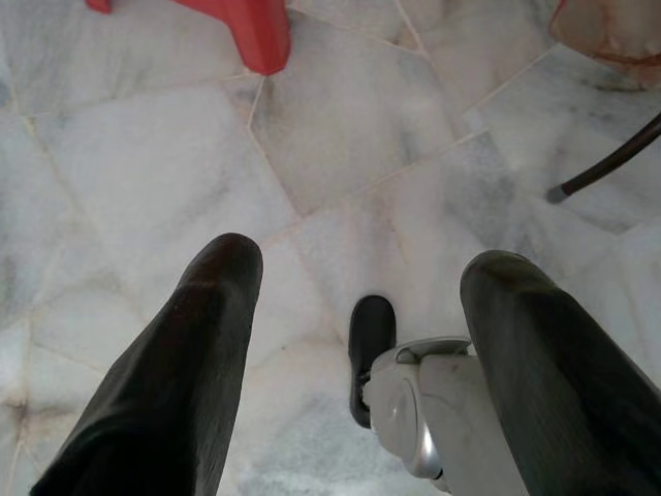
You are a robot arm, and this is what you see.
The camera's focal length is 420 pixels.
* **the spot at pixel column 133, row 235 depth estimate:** 65 cm
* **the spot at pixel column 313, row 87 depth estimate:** 68 cm
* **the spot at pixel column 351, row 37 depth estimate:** 68 cm
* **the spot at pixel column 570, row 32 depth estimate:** 42 cm
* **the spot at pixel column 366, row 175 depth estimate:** 67 cm
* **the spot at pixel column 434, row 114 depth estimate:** 68 cm
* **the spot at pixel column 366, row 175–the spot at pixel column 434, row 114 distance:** 15 cm
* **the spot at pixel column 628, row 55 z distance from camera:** 42 cm
